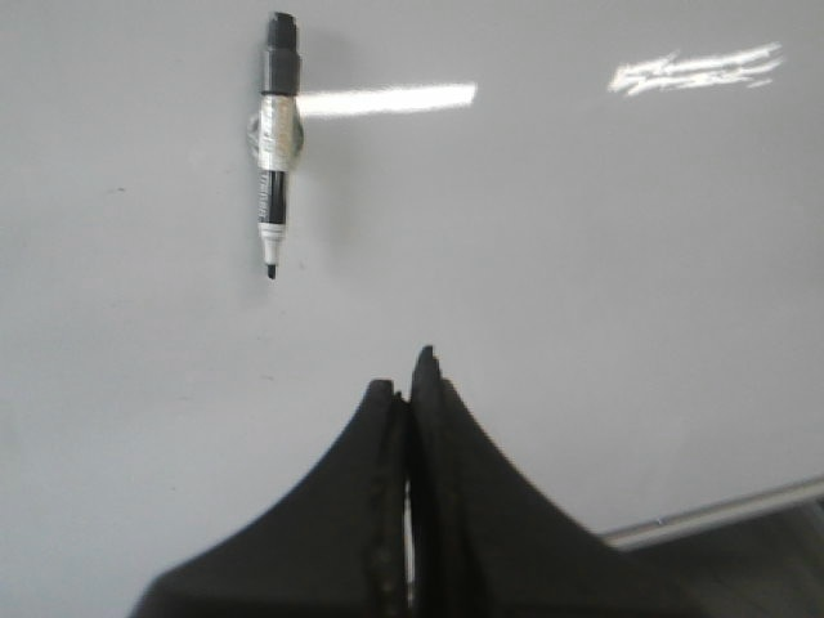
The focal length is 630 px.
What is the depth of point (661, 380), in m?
0.454
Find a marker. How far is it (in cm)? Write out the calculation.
Position in the image: (278, 135)
Endpoints: (259, 146), (296, 146)
Span in pixels = 296 − 259 = 37 px
Physical span ≈ 2.0 cm
Distance from the camera = focal length × physical span / span in pixels = 630 × 2.0 / 37 = 34.1 cm
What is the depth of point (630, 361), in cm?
44.5
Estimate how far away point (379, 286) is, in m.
0.389
